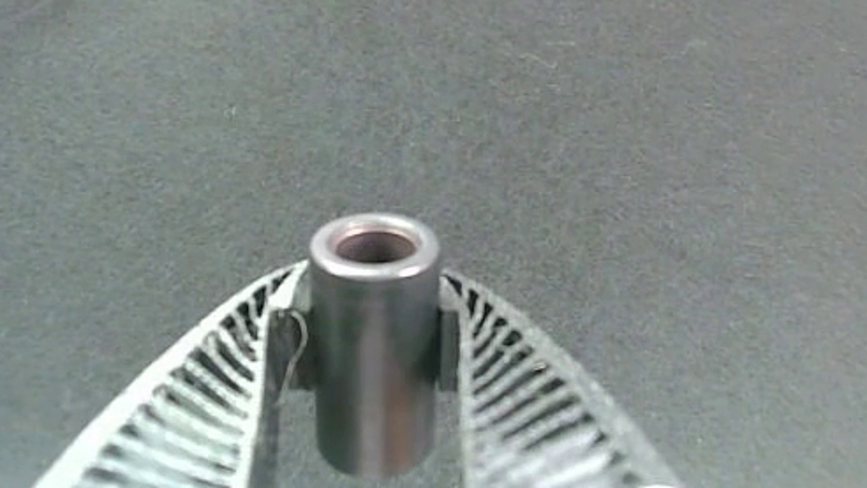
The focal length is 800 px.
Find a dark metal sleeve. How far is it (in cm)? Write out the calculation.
Pixel: (372, 347)
Edges: (375, 215), (375, 476)
Span in the image = 476 - 215 = 261 px
True span: about 4.1 cm
Distance from the camera = focal length * true span / span in the image = 800 * 4.1 / 261 = 12.6 cm
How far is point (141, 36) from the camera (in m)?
0.275
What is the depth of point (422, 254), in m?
0.117
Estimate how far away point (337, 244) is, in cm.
12.0
